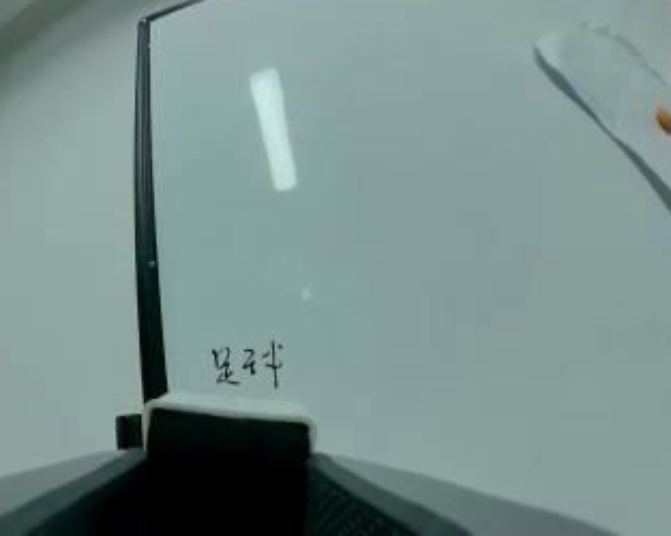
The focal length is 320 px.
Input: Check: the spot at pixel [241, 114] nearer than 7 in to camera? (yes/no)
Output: No.
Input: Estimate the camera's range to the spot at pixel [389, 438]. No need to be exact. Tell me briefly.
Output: Maybe 7 in.
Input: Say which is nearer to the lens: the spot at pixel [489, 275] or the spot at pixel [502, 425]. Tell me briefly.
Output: Going with the spot at pixel [502, 425].
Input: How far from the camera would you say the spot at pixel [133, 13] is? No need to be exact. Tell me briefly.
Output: Estimated at 42 in.
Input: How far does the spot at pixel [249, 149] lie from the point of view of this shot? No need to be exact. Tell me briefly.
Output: The camera is 11 in from the spot at pixel [249, 149].
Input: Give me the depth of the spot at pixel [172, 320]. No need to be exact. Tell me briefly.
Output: Somewhere near 8 in.
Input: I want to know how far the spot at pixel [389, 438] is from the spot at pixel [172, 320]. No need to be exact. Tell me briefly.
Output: ~6 in
